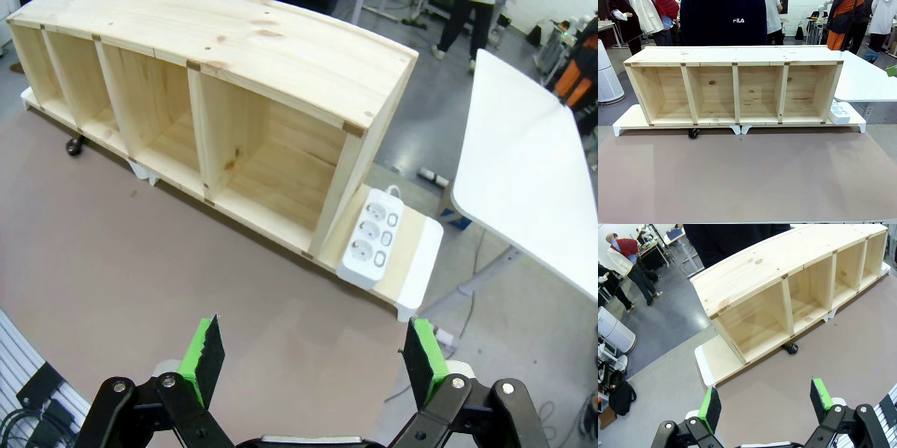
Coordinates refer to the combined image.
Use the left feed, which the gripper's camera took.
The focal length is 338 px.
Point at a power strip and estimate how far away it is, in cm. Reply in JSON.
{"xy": [371, 236], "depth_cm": 54.3}
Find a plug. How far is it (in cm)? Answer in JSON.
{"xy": [72, 145], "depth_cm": 63.4}
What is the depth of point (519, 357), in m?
1.518
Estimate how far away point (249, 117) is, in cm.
52.5
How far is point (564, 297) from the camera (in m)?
1.763
